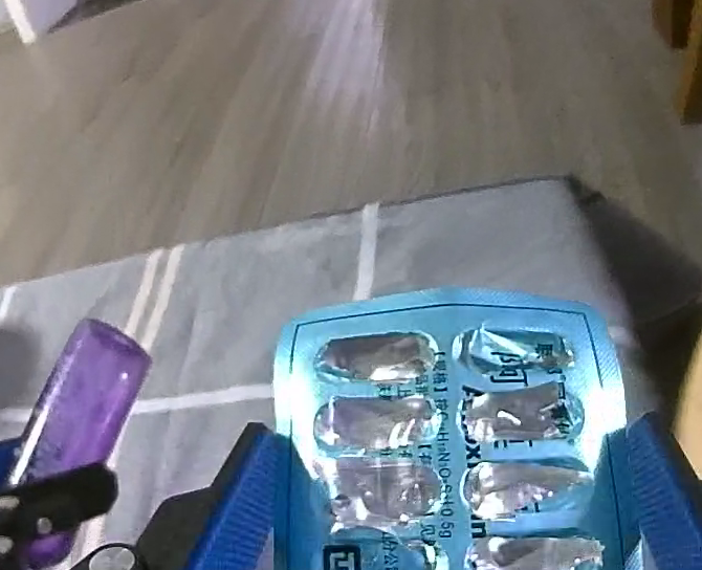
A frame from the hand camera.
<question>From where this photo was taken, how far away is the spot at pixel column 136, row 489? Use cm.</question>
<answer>26.4</answer>
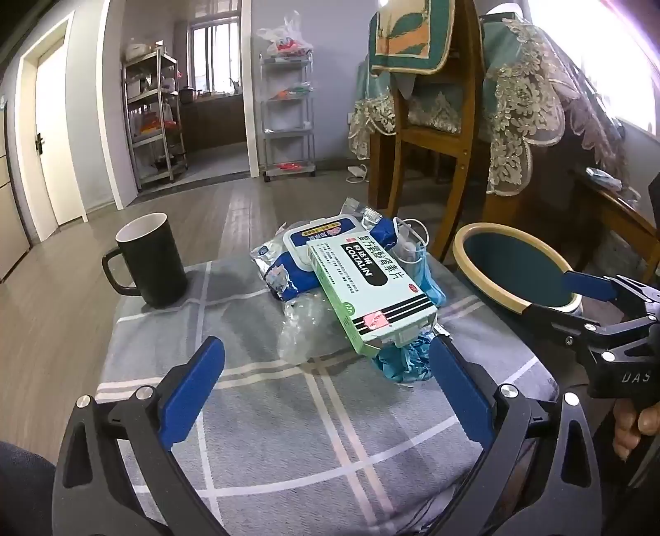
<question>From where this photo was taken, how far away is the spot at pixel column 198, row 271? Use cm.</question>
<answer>37.0</answer>
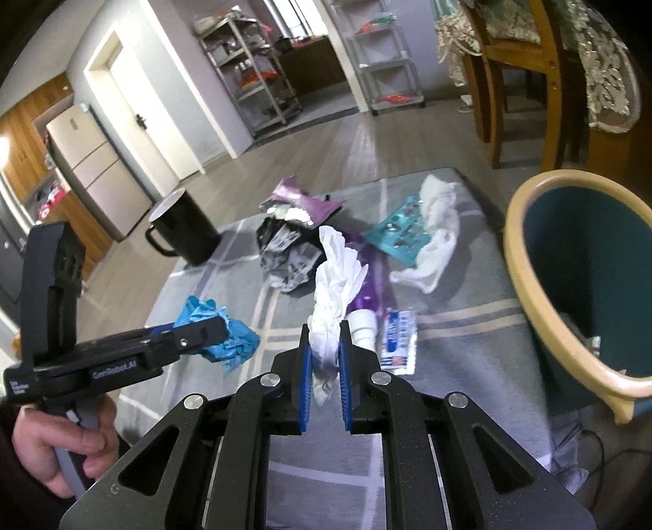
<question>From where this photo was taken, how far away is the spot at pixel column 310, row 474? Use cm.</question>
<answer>13.6</answer>
